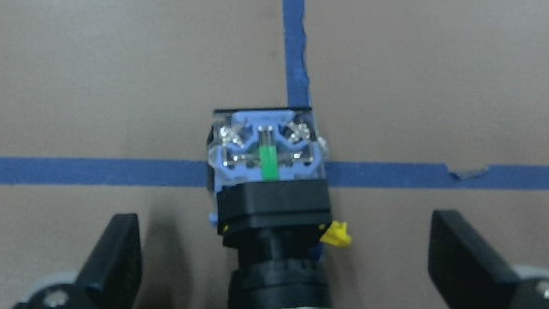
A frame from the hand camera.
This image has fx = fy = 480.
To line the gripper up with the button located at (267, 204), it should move 6 mm left and 16 mm up.
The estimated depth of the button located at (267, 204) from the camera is 138 mm.
